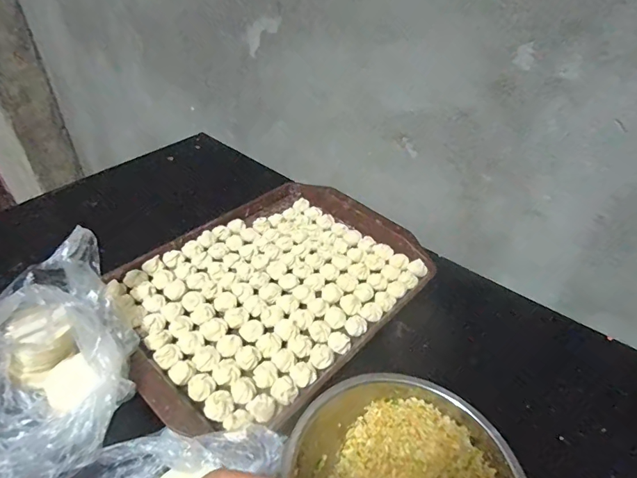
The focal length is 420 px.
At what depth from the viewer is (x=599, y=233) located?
483 mm

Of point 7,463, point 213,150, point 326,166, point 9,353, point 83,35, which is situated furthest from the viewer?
point 83,35

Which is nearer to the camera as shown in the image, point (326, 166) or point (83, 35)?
point (326, 166)

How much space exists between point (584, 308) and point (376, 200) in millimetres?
323

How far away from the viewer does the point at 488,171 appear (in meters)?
0.531

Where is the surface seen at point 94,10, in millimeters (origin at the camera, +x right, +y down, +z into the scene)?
(-496, -507, 919)

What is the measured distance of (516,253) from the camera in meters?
0.556

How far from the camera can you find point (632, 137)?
16.41 inches

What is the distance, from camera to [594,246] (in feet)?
1.622

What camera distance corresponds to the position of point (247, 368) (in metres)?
0.458

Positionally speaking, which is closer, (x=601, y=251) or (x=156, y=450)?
(x=156, y=450)

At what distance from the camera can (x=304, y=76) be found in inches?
25.27

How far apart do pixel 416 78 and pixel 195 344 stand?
424 millimetres

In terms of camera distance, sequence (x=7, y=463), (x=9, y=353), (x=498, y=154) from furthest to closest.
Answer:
(x=498, y=154)
(x=9, y=353)
(x=7, y=463)

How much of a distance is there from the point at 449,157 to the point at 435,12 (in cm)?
17.6

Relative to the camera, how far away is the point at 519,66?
448mm

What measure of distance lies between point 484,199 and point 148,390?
460 mm

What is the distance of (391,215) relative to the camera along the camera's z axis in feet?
2.154

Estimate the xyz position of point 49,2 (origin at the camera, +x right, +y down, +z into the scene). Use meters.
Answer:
(-0.671, -0.589, 1.034)

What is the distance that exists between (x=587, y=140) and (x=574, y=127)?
20mm

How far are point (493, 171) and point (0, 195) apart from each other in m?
1.569

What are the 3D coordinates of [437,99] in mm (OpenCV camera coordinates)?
(151, -178, 528)

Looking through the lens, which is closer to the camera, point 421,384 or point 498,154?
point 421,384
